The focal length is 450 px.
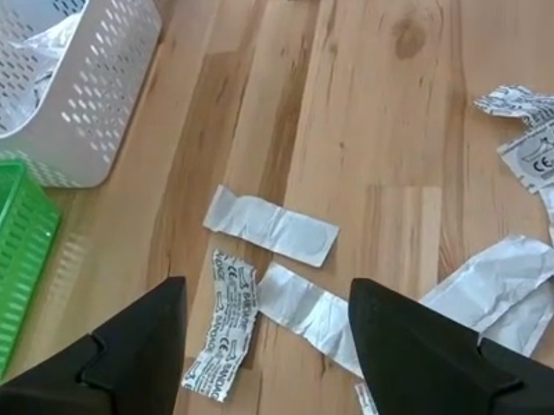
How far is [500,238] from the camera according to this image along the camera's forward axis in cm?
24.2

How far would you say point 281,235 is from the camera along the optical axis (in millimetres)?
271

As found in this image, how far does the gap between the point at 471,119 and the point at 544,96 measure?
37mm

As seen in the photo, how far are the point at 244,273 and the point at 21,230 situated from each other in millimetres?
156

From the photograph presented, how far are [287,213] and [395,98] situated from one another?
10.1cm

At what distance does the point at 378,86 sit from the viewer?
0.995ft

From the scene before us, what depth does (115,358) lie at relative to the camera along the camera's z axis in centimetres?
6.2

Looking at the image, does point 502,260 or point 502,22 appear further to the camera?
point 502,22

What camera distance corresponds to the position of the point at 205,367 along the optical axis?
0.808ft

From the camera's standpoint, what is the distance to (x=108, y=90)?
0.318 metres

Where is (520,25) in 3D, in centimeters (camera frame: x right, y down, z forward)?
(14.7, -11.1, 29.5)

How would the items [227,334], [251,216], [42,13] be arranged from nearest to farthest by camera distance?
[227,334], [251,216], [42,13]

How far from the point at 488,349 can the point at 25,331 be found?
0.309 metres

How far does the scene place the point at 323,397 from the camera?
22.9 centimetres

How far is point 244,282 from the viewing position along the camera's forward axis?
0.861ft

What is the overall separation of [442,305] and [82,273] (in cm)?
23.0

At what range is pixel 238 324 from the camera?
253mm

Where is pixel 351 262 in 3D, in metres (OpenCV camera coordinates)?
(0.041, 0.031, 0.257)

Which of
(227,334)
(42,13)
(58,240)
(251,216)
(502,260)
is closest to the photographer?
(502,260)

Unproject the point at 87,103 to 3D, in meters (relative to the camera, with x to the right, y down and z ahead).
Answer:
(-0.129, -0.072, 0.296)

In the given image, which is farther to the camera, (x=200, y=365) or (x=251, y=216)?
(x=251, y=216)

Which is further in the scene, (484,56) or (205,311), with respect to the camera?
(484,56)

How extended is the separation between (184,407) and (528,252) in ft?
0.641
